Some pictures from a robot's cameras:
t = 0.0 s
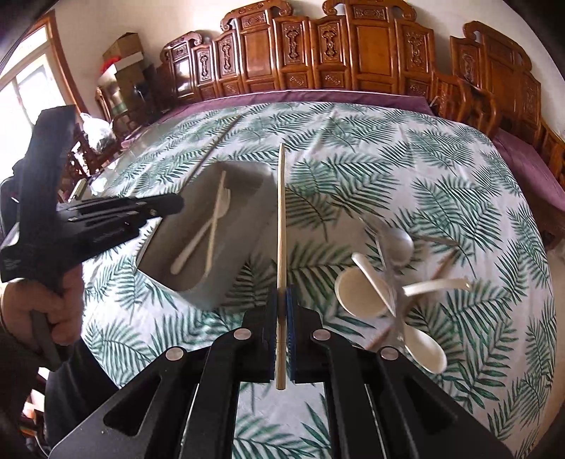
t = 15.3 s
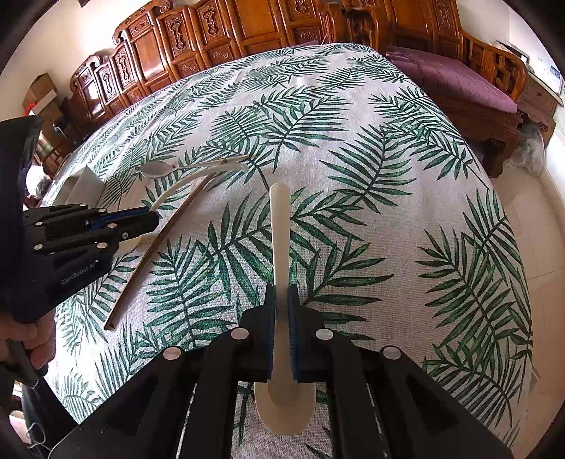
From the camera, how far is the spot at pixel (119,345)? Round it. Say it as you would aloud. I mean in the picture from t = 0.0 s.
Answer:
eight inches
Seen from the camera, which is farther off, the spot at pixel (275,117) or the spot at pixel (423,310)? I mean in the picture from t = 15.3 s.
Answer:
the spot at pixel (275,117)
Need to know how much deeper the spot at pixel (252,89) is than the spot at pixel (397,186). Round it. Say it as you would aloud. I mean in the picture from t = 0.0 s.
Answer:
thirty-five inches
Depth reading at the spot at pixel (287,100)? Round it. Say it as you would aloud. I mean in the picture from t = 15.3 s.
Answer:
ten inches
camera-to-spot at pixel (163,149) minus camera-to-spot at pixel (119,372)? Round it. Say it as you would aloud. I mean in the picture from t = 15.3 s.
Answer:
six inches
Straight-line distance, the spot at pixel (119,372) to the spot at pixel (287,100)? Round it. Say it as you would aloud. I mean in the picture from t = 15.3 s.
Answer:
fourteen inches
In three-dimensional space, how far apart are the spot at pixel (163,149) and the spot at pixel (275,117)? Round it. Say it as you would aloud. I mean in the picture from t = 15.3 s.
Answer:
seven inches
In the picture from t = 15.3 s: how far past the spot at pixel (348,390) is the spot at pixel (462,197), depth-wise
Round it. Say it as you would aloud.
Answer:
three inches
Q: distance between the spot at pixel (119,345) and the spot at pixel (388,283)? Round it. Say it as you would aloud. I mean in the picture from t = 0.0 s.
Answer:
fourteen inches
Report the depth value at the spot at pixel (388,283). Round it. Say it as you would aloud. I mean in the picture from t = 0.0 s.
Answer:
eight inches
